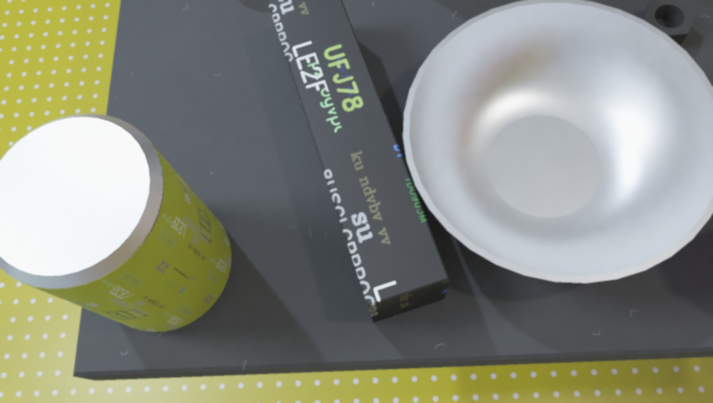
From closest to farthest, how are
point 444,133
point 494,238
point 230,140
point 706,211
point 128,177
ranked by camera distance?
point 128,177
point 706,211
point 494,238
point 444,133
point 230,140

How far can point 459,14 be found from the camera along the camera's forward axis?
1.282 feet

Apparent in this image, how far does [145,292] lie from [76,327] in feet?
2.708

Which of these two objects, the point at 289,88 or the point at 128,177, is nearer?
the point at 128,177

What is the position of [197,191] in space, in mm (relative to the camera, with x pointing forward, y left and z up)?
(362, 92, 6)

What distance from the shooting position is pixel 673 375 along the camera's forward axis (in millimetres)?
902

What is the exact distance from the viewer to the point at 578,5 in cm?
33.0

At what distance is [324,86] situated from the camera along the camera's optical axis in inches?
12.89

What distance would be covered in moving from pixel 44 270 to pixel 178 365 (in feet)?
0.372

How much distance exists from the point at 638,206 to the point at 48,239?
0.276 m

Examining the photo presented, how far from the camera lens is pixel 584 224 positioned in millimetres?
332

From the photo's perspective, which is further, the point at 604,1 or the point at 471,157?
the point at 604,1

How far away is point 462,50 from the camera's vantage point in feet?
1.113

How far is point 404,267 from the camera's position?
0.290m

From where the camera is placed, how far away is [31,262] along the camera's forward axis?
0.236m

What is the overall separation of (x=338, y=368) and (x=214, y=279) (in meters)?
0.081

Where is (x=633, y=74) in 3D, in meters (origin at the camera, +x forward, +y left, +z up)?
(0.338, -0.149, 0.068)
